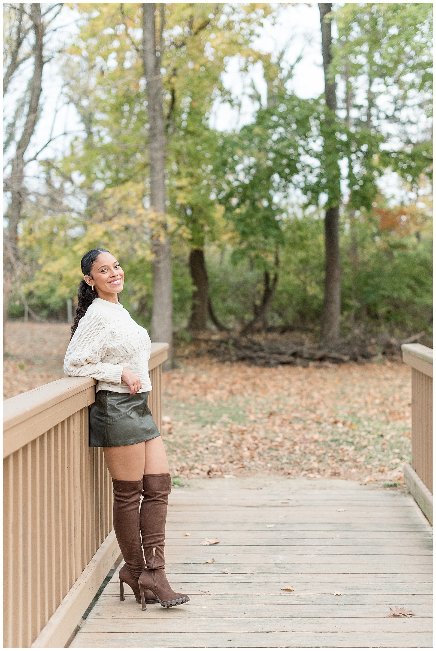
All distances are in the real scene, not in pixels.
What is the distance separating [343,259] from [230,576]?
15.8m

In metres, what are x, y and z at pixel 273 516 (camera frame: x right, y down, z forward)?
(0.43, 1.48, 4.25)

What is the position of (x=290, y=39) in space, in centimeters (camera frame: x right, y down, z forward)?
(262, -1030, 1980)

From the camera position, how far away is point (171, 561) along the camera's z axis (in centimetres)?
345

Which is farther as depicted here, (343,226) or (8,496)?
(343,226)

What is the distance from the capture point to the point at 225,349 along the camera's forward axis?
15102 mm

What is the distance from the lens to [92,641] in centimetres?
257

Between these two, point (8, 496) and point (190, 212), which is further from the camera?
point (190, 212)

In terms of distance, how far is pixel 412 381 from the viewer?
452 cm

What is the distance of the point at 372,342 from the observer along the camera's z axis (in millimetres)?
15281

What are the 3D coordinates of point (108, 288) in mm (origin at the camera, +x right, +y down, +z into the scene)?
(-562, -189, 2822)

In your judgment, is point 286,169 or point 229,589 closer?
point 229,589

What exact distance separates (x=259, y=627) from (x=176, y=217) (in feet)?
38.3

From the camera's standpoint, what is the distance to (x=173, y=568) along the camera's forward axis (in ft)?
11.0

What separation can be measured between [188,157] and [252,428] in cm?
860

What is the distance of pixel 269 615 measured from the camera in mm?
2785

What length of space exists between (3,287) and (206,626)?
23.8ft

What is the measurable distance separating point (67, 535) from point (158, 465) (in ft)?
1.84

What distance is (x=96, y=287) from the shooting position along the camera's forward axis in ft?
9.48

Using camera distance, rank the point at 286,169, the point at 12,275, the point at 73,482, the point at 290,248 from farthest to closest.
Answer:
1. the point at 290,248
2. the point at 286,169
3. the point at 12,275
4. the point at 73,482

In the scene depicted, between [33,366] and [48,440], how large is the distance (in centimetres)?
1177

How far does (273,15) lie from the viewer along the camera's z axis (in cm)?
1452

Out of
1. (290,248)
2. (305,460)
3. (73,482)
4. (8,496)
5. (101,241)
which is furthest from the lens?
(290,248)
